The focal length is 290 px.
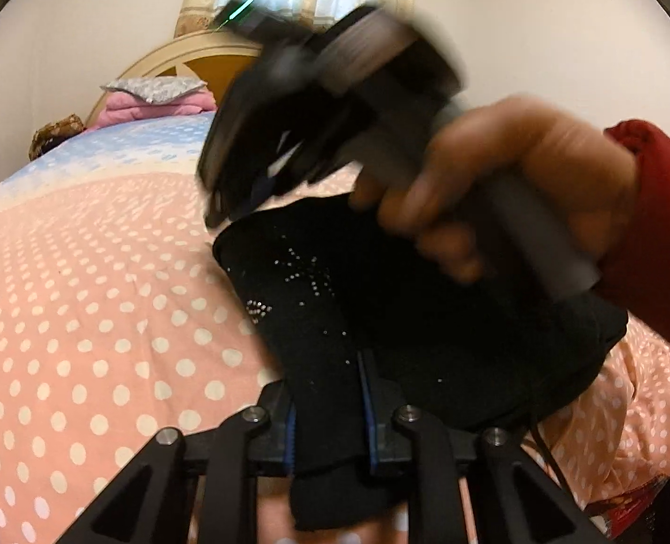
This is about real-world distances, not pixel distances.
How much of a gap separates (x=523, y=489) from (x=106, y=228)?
1.044 ft

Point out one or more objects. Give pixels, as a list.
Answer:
- pink dotted bedspread (81, 318)
- red sleeve (660, 229)

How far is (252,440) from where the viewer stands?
0.067 m

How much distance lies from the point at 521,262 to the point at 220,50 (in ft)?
6.051

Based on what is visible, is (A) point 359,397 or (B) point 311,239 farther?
(B) point 311,239

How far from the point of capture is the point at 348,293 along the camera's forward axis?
14.0 centimetres

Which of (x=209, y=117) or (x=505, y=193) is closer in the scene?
(x=505, y=193)

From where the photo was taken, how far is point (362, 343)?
12.7 centimetres

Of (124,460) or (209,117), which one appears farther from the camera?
(209,117)

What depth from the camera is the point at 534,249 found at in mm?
83

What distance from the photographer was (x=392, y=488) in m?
0.076

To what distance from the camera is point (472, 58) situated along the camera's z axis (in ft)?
4.593

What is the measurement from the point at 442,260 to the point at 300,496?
0.099 m

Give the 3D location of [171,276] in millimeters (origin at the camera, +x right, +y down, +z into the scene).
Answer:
(-104, 2, 164)

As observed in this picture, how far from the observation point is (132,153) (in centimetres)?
42.8

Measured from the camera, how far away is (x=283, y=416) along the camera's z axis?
0.254 feet

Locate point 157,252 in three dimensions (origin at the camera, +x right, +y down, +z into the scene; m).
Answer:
(-0.131, -0.016, 0.186)

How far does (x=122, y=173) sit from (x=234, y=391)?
407 millimetres
